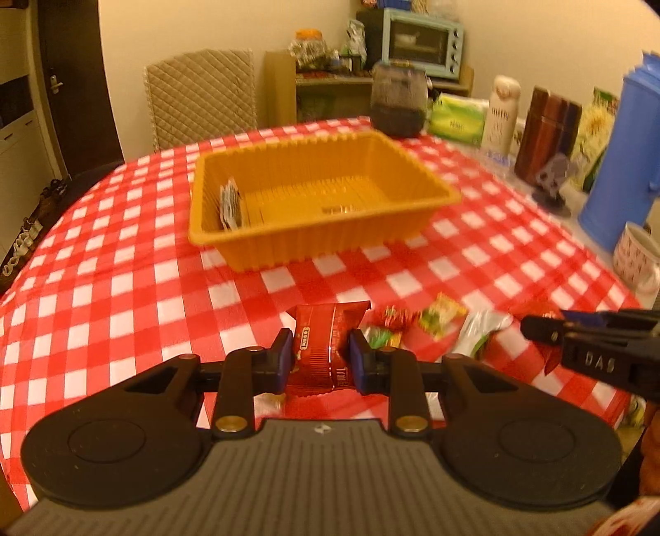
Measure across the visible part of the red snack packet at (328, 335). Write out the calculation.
True size ≈ 4.5 cm
Edges: (327, 393), (329, 303)
Apparent size = √((329 - 327)² + (393 - 303)²) = 90 px
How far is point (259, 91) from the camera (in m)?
1.255
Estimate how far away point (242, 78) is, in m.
1.023
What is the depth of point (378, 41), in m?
1.053
